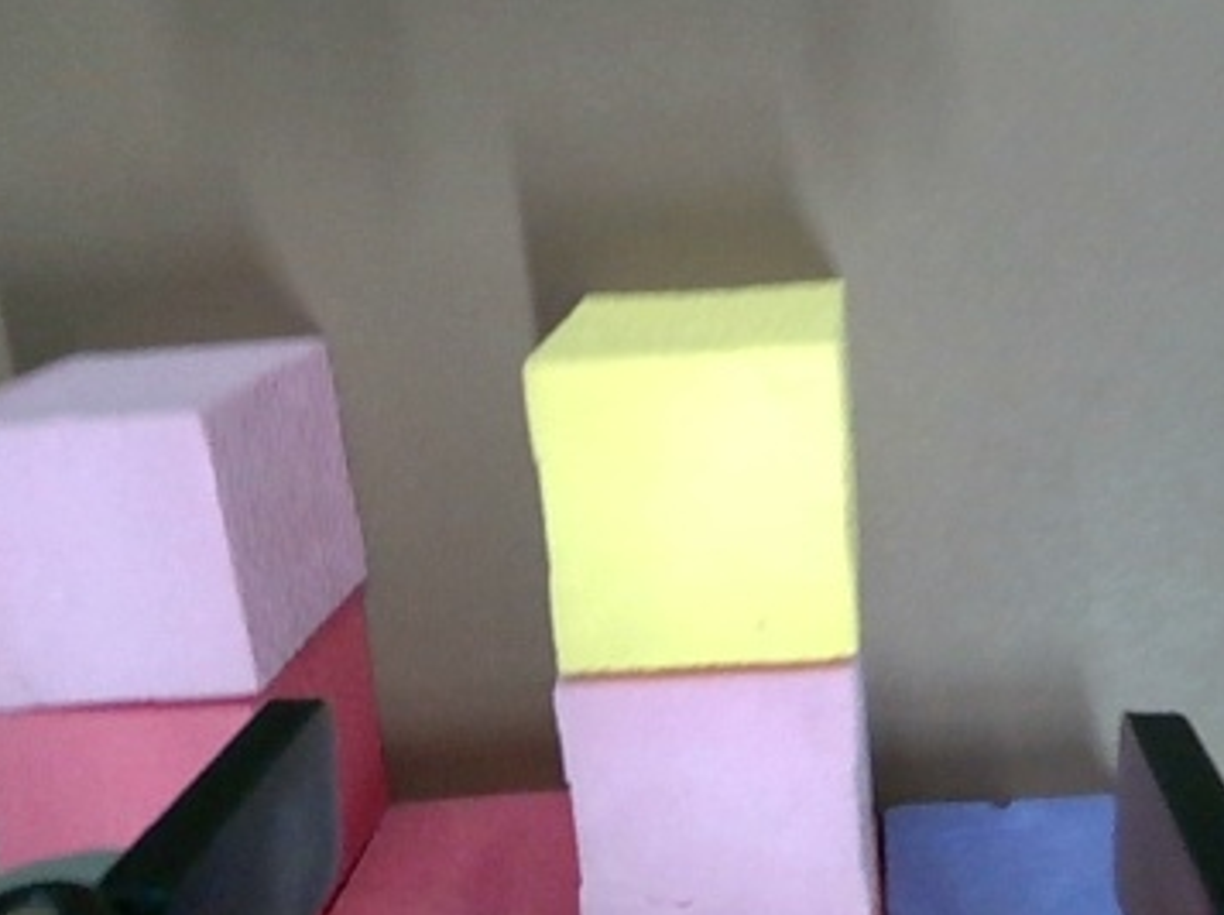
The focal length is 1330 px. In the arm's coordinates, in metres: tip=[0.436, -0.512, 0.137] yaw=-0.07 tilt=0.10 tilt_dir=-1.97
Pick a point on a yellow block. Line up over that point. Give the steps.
Yellow block: pixel (694, 474)
Going straight down, the gripper lands at: (771, 531)
Error right in the picture ≈ -0.015 m
Error up in the picture ≈ 0.011 m
Picture right, in the arm's axes = (cos(yaw), sin(yaw)) = (cos(-0.07), sin(-0.07)) = (0.998, -0.070)
Picture up, in the arm's axes = (-sin(yaw), cos(yaw)) = (0.070, 0.998)
Move = error right × picture right + error up × picture up = -0.015 × (0.998, -0.070) + 0.011 × (0.070, 0.998) = (-0.014, 0.012) m
Goal = tip + move = (0.436, -0.512) + (-0.014, 0.012) = (0.422, -0.500) m
Length of the move = √((-0.014)² + 0.012²) = 0.018 m
Lined up before moving (within 0.02 m)? 0.018 < 0.02, so yes
